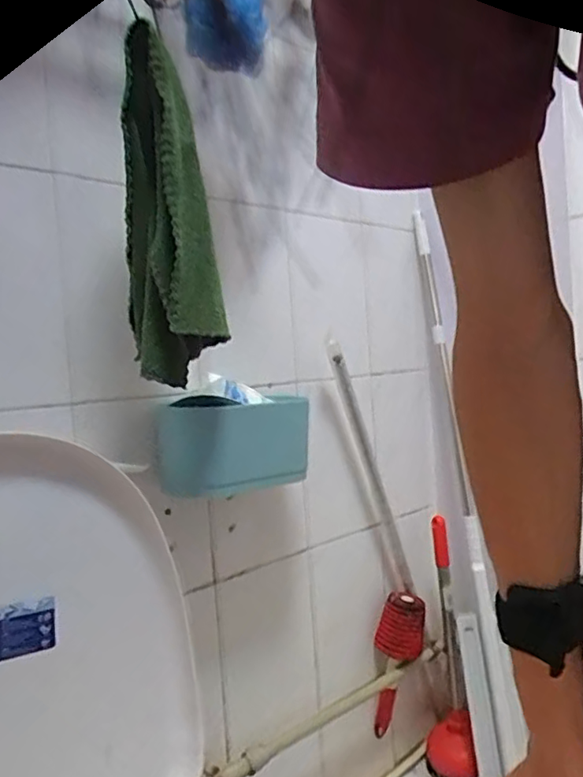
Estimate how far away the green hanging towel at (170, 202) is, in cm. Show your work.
Opposite edges: (126, 32), (186, 386)
True size ≈ 41.0 cm
Size in the image = √((186 - 126)² + (386 - 32)²) = 359 px
Focal length ≈ 590 px
Distance = focal length × true size / size in the image = 590 × 41.0 / 359 = 67.4 cm
